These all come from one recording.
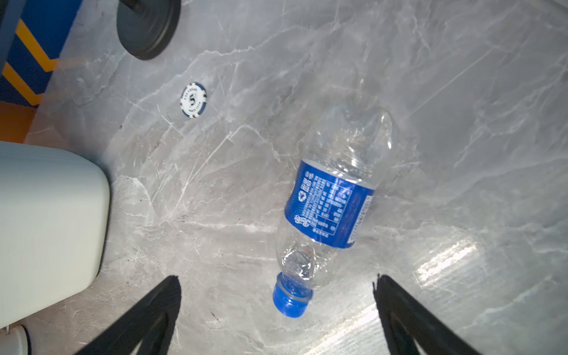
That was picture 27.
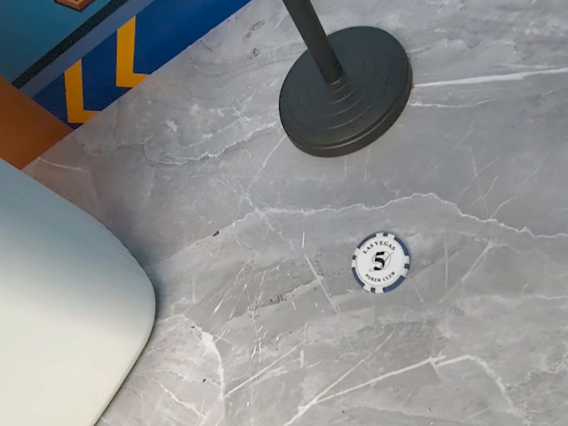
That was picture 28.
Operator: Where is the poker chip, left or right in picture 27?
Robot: Left.
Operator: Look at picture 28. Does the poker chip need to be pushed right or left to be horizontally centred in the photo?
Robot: Left.
